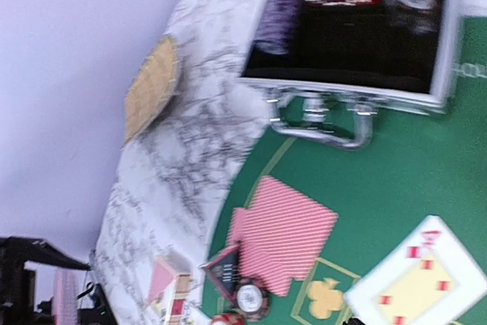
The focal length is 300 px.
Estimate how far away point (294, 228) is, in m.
0.249
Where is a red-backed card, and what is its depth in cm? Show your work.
Location: (286, 224)
Opposite edges: (269, 255), (303, 194)
Apparent size = √((303 - 269)² + (255 - 194)²) = 70 px
Real size ≈ 6.4 cm
Distance = focal length × real size / apparent size = 300 × 6.4 / 70 = 27.4 cm
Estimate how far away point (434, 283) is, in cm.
15.1
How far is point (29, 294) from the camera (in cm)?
26.6
